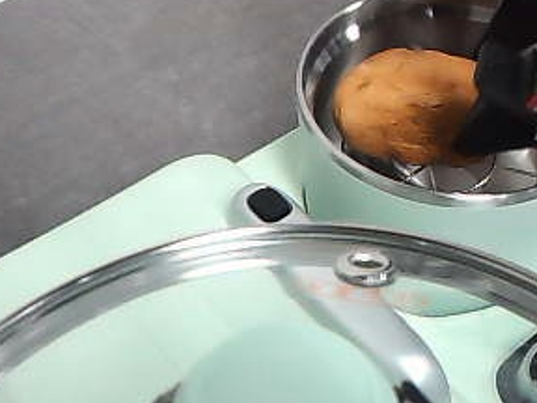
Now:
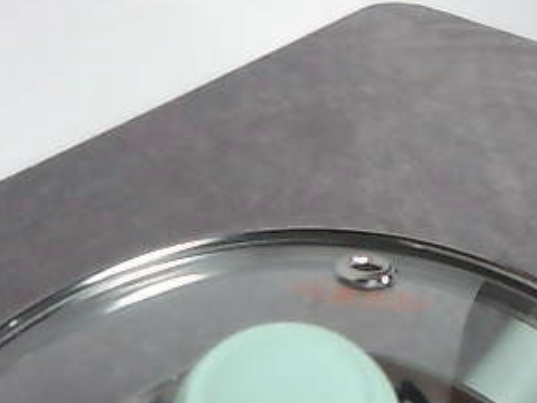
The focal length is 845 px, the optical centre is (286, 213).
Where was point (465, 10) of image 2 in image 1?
out of view
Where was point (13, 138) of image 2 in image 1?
out of view
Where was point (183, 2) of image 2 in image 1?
out of view
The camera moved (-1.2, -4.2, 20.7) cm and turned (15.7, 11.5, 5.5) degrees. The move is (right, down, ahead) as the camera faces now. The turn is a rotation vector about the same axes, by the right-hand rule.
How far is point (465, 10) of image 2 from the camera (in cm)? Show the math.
Match in image 1: out of view, so can't triangulate
Estimated depth: about 110.0 cm
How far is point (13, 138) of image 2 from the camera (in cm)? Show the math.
Match in image 1: out of view, so can't triangulate
Estimated depth: about 61.9 cm
